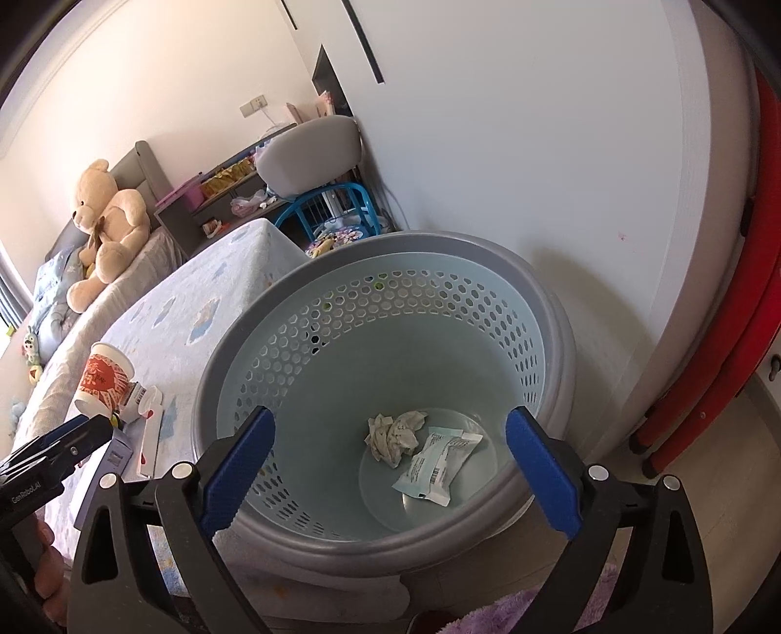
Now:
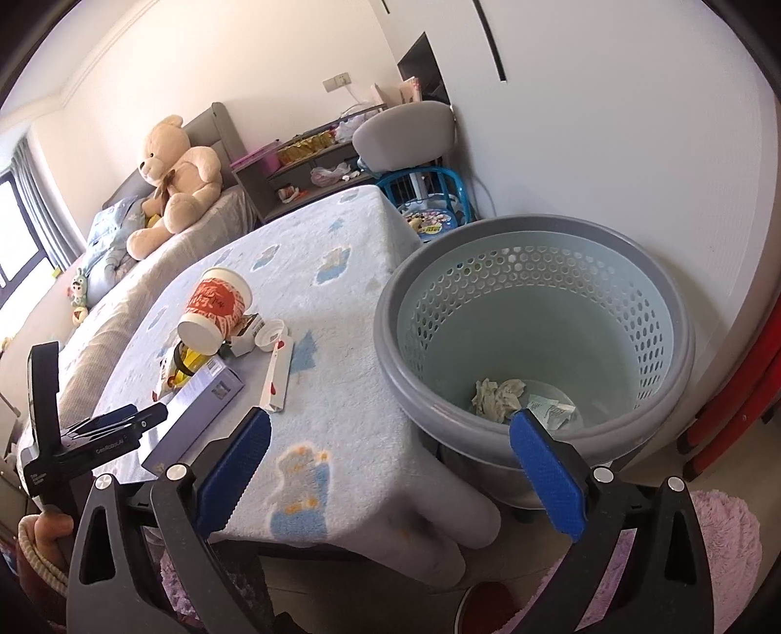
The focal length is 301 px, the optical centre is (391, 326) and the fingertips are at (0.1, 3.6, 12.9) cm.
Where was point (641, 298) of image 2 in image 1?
[508, 309]
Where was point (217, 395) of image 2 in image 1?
[113, 462]
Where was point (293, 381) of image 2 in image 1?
[160, 449]
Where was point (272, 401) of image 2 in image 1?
[143, 471]
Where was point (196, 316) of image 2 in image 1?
[84, 394]
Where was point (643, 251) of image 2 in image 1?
[507, 259]
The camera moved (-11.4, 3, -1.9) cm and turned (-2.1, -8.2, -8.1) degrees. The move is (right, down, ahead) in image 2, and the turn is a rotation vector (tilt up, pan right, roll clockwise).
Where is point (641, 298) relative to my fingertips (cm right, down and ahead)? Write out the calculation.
Match in image 1: (508, 309)
Lens distortion: too large to triangulate
Depth by eye ≈ 20.9 cm
Right of the camera ≈ 23.6 cm
Down from the camera ≈ -2.7 cm
Offset = (right, down, depth) - fingertips = (23.6, -2.7, 20.9) - (0.1, 3.6, 12.9) = (23.5, -6.3, 8.0) cm
Between the fingers? no
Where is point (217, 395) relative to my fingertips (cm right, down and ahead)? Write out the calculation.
Match in image 1: (113, 462)
Lens distortion: too large to triangulate
Depth by eye ≈ 25.7 cm
Right of the camera ≈ -17.2 cm
Down from the camera ≈ 6.8 cm
Offset = (right, down, depth) - fingertips = (-17.2, 6.8, 25.7) - (0.1, 3.6, 12.9) = (-17.3, 3.2, 12.8) cm
Between the fingers? no
